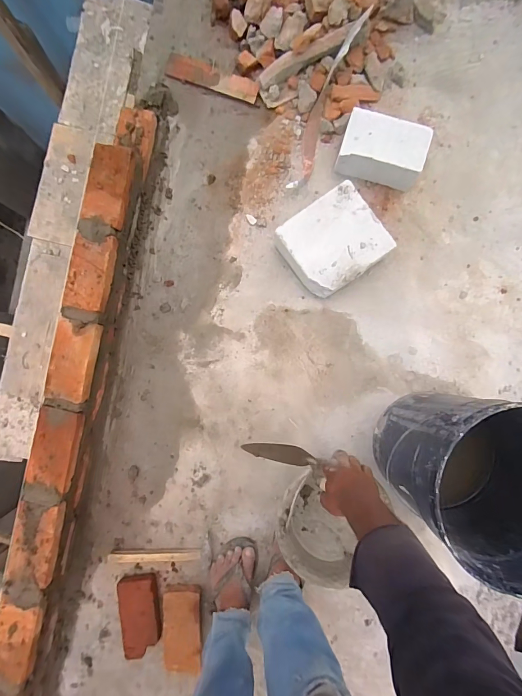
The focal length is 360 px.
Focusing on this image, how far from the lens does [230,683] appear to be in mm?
660

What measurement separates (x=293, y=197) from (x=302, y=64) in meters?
0.34

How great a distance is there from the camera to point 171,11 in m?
0.96

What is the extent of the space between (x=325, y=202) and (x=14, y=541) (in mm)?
1039

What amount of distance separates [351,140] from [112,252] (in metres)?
0.62

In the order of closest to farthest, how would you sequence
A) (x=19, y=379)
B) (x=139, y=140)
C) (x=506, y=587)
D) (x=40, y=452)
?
1. (x=506, y=587)
2. (x=40, y=452)
3. (x=139, y=140)
4. (x=19, y=379)

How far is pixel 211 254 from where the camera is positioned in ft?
3.10

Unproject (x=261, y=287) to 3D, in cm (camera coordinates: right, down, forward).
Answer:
(0.2, -16.0, 94.1)

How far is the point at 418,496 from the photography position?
63.6cm

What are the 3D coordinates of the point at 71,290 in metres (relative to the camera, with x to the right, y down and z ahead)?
(-0.431, -0.130, 0.810)

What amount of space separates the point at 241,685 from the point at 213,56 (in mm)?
1444

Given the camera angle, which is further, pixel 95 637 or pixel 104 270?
pixel 95 637

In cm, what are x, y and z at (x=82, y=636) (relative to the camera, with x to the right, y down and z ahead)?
(-45.3, 73.3, 90.3)

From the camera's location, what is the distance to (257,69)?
0.93m

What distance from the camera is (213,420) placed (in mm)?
915

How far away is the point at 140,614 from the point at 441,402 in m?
0.85

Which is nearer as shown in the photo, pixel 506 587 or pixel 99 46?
pixel 506 587

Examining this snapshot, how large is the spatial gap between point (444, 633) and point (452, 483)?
587 millimetres

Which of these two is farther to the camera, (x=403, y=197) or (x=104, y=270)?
(x=403, y=197)

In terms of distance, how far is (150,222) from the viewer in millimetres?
948

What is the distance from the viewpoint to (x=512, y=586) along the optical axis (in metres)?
0.55

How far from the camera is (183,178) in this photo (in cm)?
95.3

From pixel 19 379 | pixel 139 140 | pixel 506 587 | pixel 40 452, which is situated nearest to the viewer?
pixel 506 587
